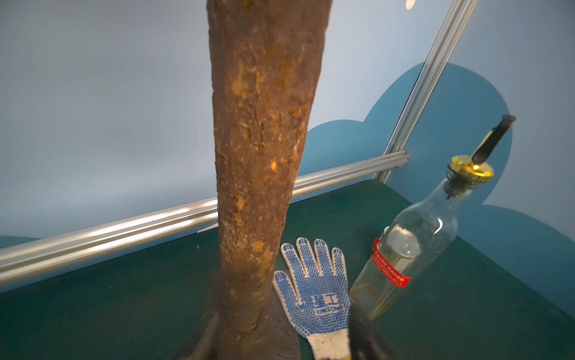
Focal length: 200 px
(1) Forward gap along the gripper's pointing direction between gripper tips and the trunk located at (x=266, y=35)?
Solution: Roughly 26 mm.
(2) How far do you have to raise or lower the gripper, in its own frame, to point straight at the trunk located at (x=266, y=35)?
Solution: Up 103 mm.
